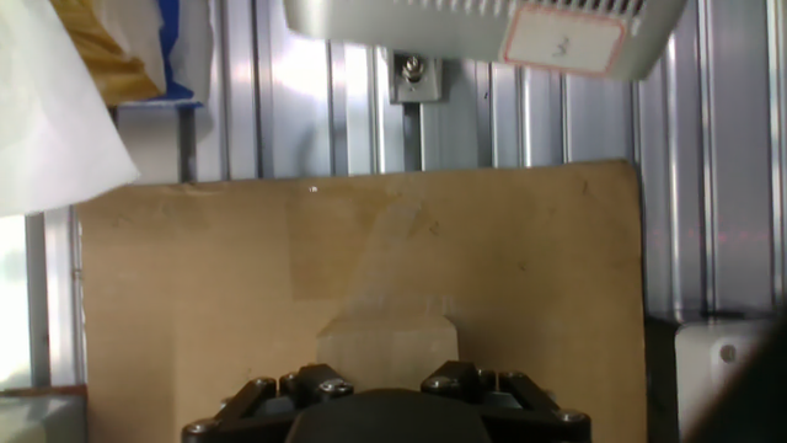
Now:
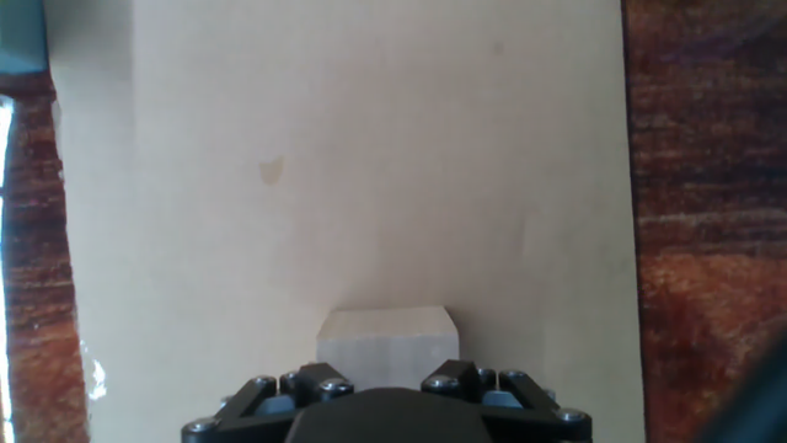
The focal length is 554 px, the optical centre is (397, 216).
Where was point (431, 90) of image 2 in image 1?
out of view
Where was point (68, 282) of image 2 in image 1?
out of view
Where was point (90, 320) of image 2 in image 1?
out of view
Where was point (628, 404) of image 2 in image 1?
out of view
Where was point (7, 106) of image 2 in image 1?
out of view
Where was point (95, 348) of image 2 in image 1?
out of view
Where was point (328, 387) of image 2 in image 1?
on the gripper
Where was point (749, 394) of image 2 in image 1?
out of view
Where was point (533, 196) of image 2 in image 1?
out of view
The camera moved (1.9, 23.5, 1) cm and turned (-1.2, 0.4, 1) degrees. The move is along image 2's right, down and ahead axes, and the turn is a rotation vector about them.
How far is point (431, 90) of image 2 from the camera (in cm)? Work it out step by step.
Match in image 1: out of view, so can't triangulate
Depth ~ 28.8 cm
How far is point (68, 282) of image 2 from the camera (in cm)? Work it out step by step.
Match in image 1: out of view, so can't triangulate
Depth ~ 28.6 cm
